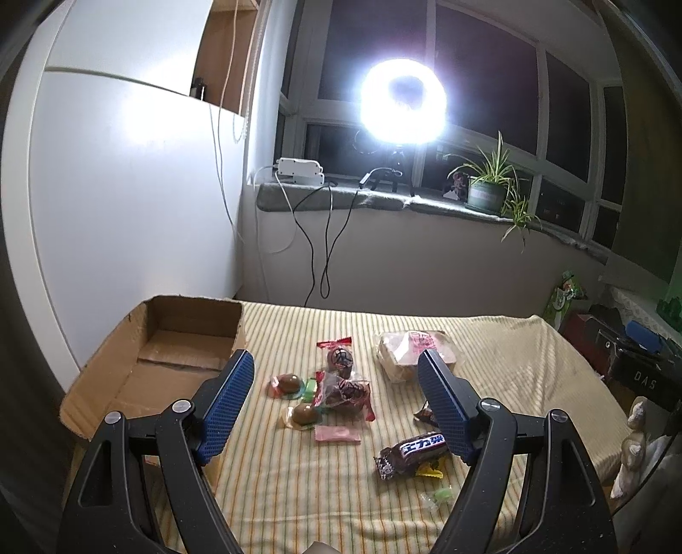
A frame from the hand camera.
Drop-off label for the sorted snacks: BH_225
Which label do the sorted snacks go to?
BH_225

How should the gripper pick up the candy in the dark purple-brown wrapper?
Grip it gently around the middle so the candy inside doesn't get crushed.

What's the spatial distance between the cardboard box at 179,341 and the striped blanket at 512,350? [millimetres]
roughly 565mm

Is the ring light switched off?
No, it's on.

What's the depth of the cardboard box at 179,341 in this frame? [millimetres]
roughly 334mm

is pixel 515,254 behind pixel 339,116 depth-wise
no

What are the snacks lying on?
A striped cloth

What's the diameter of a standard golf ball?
About 43 mm

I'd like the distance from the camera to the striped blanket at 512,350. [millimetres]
roughly 393mm

